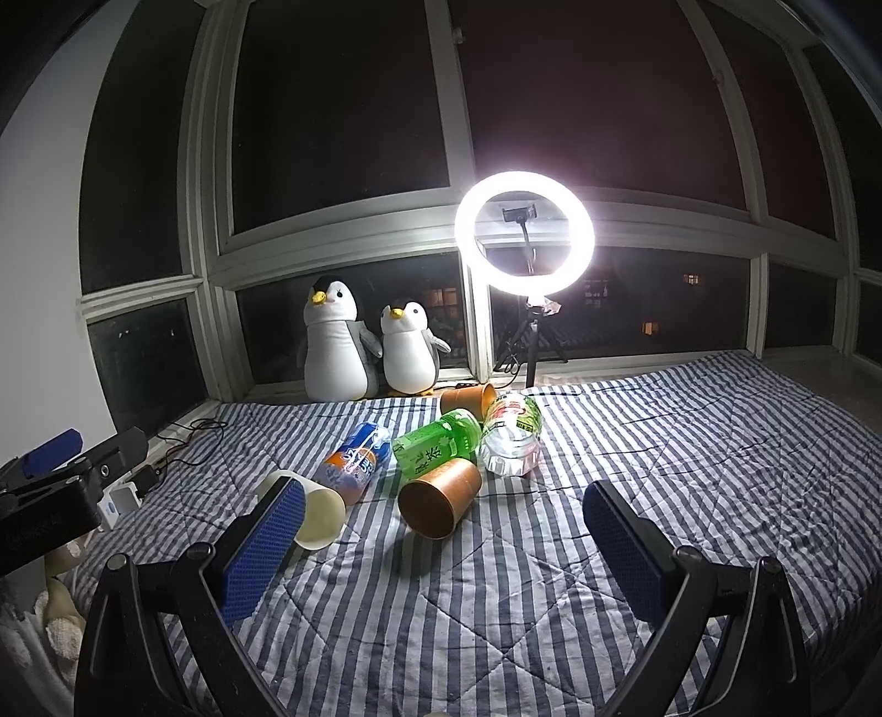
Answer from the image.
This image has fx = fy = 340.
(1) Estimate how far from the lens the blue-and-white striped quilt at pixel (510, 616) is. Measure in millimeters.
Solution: 242mm or so.
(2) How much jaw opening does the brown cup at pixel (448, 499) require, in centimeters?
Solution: Somewhere near 6.3cm.
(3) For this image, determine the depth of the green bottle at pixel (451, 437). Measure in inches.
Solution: It's about 18.6in away.
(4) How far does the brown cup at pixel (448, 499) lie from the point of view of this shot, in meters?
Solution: Looks like 0.331m.
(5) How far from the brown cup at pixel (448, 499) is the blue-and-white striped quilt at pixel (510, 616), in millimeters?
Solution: Roughly 135mm.
